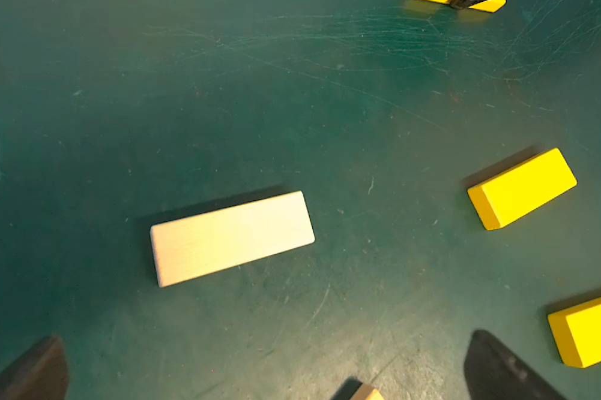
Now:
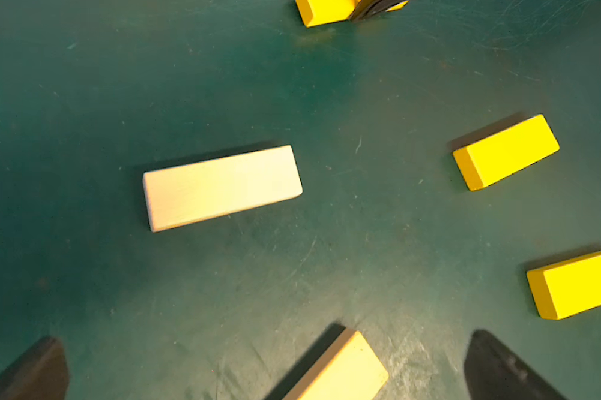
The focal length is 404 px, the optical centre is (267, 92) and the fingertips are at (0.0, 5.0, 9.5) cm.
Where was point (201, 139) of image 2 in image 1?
[209, 186]
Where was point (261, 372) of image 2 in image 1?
out of view
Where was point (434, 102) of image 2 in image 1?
[446, 138]
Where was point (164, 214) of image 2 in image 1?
[172, 269]
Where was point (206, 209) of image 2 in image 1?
[215, 262]
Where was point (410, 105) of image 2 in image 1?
[422, 142]
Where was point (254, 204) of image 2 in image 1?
[265, 254]
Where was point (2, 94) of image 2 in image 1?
[5, 145]
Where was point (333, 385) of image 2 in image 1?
out of view
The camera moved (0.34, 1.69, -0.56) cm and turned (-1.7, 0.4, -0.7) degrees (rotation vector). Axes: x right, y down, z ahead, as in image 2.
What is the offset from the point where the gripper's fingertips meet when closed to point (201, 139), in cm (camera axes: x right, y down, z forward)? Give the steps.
Match in image 1: (209, 186)
Lens distortion: small, but non-square pixels can throw off triangulation
Depth ≈ 23.7 cm
Right of the camera ≈ -3.9 cm
Down from the camera ≈ 2.6 cm
Offset = (right, down, depth) - fingertips = (-3.9, 2.6, 23.7) - (0.0, 5.0, 9.5) = (-3.9, -2.4, 14.2) cm
Would closing now pinch that exact spot? no
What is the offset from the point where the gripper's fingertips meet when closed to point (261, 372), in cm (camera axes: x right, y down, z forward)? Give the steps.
Match in image 1: out of view, so can't triangulate
Depth ≈ 21.1 cm
Right of the camera ≈ -0.3 cm
Down from the camera ≈ 13.7 cm
Offset = (right, down, depth) - fingertips = (-0.3, 13.7, 21.1) - (0.0, 5.0, 9.5) = (-0.3, 8.7, 11.6) cm
Would closing now pinch that exact spot? no
